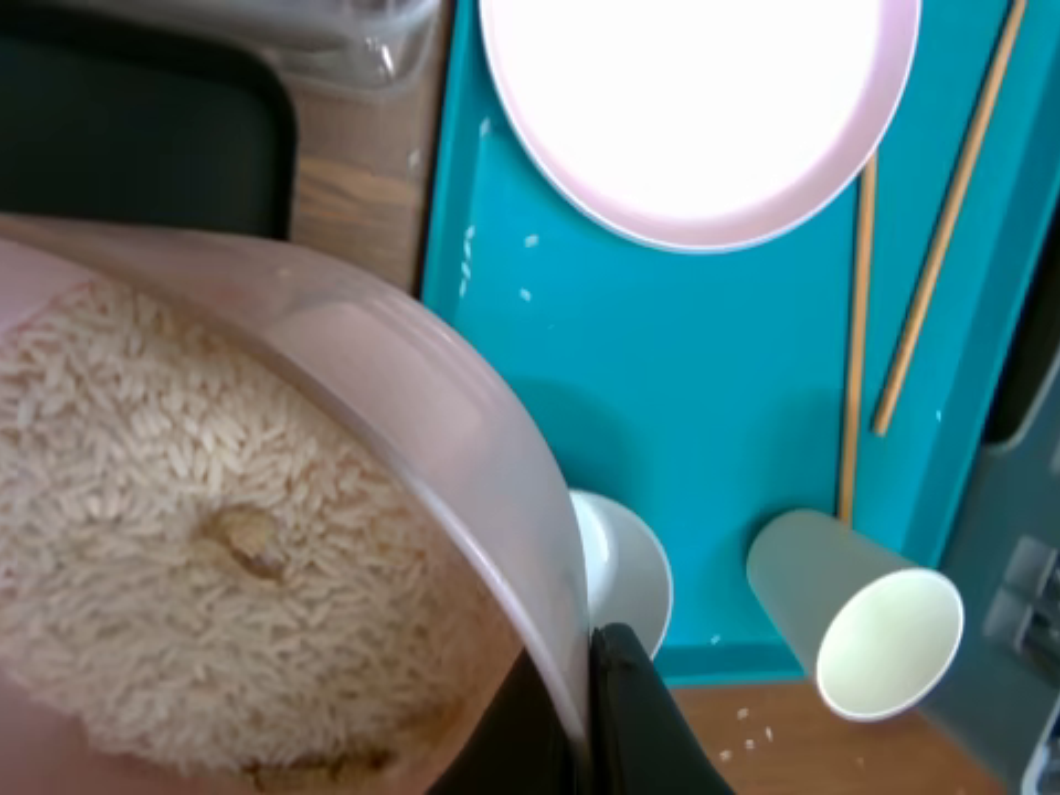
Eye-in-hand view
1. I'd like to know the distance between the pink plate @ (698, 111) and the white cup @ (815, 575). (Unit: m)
0.212 m
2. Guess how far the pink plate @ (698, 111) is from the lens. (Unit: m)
0.303 m
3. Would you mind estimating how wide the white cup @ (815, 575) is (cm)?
6.7 cm
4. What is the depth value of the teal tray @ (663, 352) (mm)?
335 mm
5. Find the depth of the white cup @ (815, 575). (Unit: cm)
32.8 cm
